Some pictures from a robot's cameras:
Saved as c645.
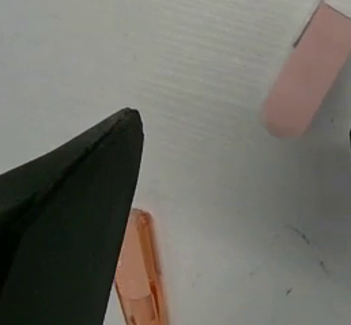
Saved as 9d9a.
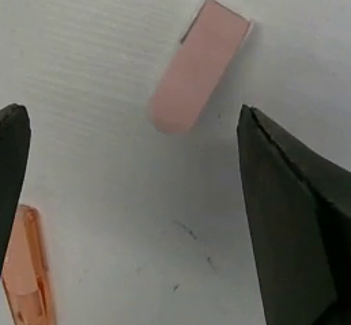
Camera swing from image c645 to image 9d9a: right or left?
right
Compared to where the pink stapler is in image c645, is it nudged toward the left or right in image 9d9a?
left
